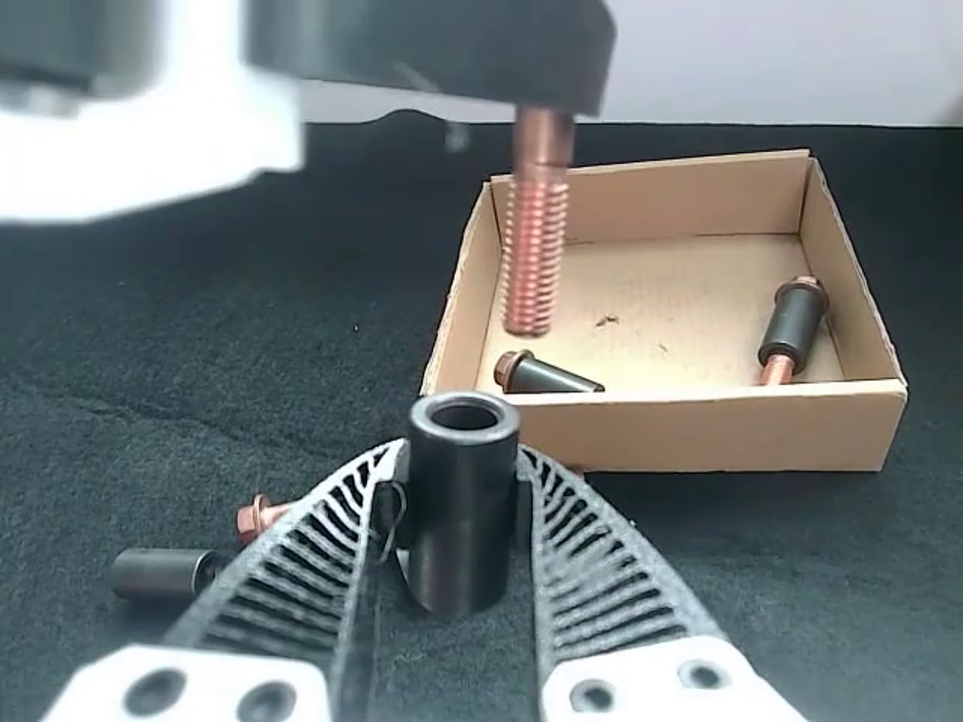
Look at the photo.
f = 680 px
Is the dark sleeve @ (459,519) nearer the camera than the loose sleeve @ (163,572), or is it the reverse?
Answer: dark sleeve
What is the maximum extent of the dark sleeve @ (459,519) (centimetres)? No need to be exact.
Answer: 4
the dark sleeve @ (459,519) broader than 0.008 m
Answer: Yes.
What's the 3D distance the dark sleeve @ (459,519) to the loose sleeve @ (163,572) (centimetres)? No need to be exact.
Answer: 18
